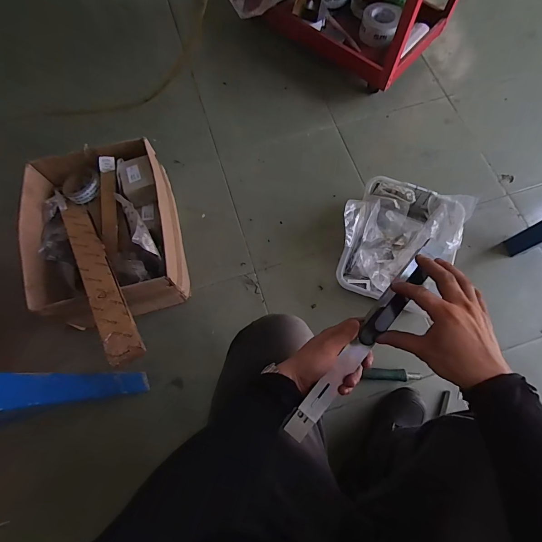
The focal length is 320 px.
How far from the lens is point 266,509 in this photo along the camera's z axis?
40.7cm

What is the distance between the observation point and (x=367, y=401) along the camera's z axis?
787 millimetres

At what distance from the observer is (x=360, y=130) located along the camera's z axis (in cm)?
107.6

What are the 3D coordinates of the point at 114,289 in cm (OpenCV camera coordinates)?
(-33.1, 3.9, 68.0)

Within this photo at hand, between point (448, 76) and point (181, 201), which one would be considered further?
point (448, 76)

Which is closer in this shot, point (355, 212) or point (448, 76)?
point (355, 212)

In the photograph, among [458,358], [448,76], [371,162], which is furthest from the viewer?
[448,76]

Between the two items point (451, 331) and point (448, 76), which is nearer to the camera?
point (451, 331)

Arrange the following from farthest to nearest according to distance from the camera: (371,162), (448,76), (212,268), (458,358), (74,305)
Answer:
(448,76), (371,162), (212,268), (74,305), (458,358)

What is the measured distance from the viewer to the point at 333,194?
990 millimetres

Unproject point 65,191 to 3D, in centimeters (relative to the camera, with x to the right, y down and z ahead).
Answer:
(-54.3, -21.0, 84.7)

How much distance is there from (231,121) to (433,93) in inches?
27.20

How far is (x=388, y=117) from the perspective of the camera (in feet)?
3.546

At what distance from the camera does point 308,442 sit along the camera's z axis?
46.1 centimetres

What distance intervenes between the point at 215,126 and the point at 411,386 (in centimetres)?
97.1

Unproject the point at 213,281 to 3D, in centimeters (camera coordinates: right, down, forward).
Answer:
(-16.3, 3.0, 90.3)

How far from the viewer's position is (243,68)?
115.4 cm

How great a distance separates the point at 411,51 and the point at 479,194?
521 mm

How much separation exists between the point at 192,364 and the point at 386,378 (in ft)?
1.642

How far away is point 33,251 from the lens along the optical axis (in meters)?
0.782

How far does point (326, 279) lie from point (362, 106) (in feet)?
2.088

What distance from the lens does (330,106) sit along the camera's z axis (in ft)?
3.641

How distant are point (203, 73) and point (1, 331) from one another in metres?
1.169
